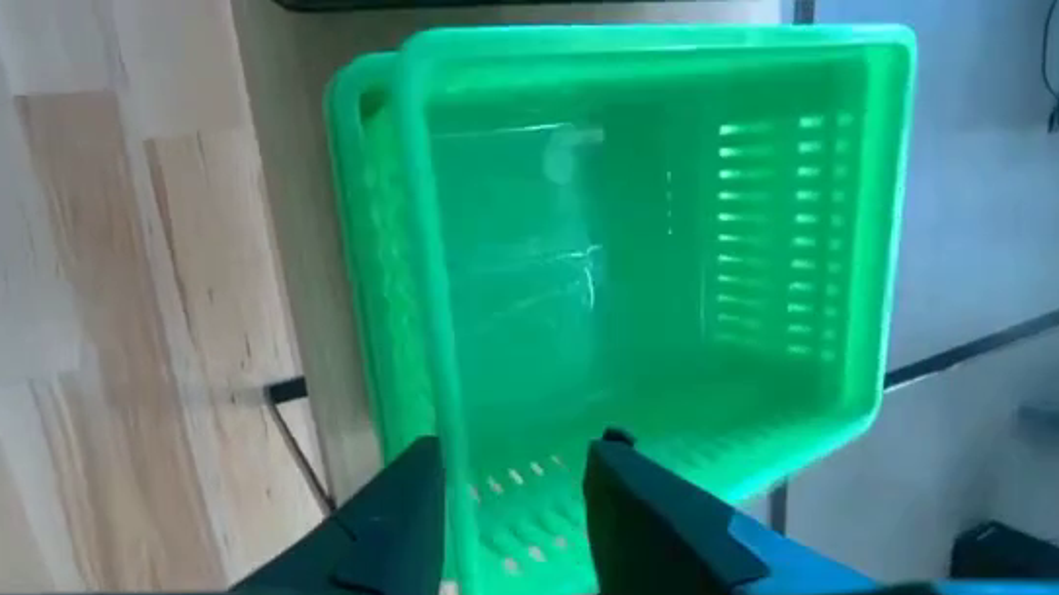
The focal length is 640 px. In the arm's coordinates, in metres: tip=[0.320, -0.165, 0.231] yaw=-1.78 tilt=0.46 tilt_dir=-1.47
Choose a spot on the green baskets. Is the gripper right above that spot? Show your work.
Green baskets: pixel (623, 293)
Spot straight below the gripper: (363, 351)
Gap right in the image: about 0.089 m
Gap up in the image: about 0.014 m
Image right, in the arm's axes = (cos(yaw), sin(yaw)) = (cos(-1.78), sin(-1.78)) = (-0.208, -0.978)
Image up, in the arm's axes = (-sin(yaw), cos(yaw)) = (0.978, -0.208)
Move = gap right * image right + gap up * image up = 0.089 * (-0.208, -0.978) + 0.014 * (0.978, -0.208) = (-0.005, -0.090) m
New position = tip + move = (0.320, -0.165) + (-0.005, -0.090) = (0.315, -0.255) m
Distance to move = sqrt((-0.005)^2 + (-0.090)^2) = 0.090 m
Lined up (within 0.02 m)? 0.090 >= 0.02, so no
